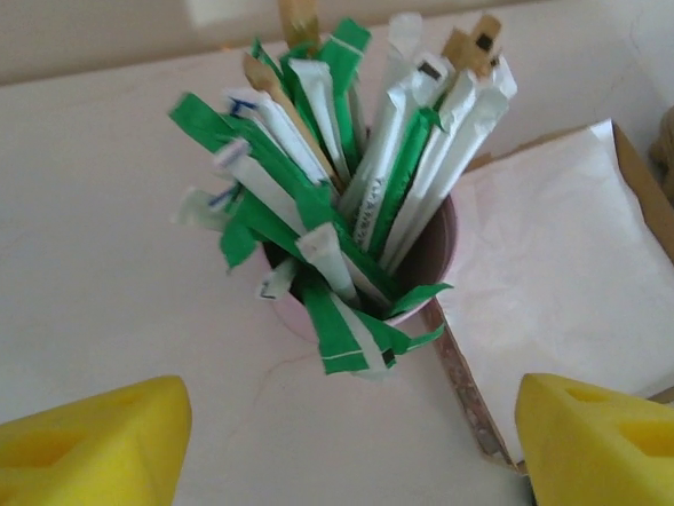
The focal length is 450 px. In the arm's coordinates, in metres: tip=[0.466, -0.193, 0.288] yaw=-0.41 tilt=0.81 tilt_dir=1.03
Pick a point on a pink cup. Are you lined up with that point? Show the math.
Pink cup: at (427, 262)
Spot straight below the gripper: (304, 395)
Offset right in the image ~ 0.065 m
Offset up in the image ~ 0.072 m
Image right, in the arm's axes = (cos(yaw), sin(yaw)) = (cos(-0.41), sin(-0.41)) = (0.917, -0.399)
Image up, in the arm's axes = (-sin(yaw), cos(yaw)) = (0.399, 0.917)
Move = offset right * image right + offset up * image up = 0.065 * (0.917, -0.399) + 0.072 * (0.399, 0.917) = (0.088, 0.040) m
Goal = tip + move = (0.466, -0.193) + (0.088, 0.040) = (0.554, -0.153) m
Length of the move = sqrt(0.088**2 + 0.040**2) = 0.097 m
Lined up (within 0.02 m)? 0.097 >= 0.02, so no
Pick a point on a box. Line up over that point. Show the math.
Box: at (663, 222)
Spot straight below the gripper: (304, 395)
Offset right in the image ~ 0.293 m
Offset up in the image ~ 0.133 m
Image right, in the arm's axes = (cos(yaw), sin(yaw)) = (cos(-0.41), sin(-0.41)) = (0.917, -0.399)
Image up, in the arm's axes = (-sin(yaw), cos(yaw)) = (0.399, 0.917)
Move = offset right * image right + offset up * image up = 0.293 * (0.917, -0.399) + 0.133 * (0.399, 0.917) = (0.322, 0.005) m
Goal = tip + move = (0.466, -0.193) + (0.322, 0.005) = (0.788, -0.188) m
Length of the move = sqrt(0.322**2 + 0.005**2) = 0.322 m
Already lined up (within 0.02 m)? 0.322 >= 0.02, so no
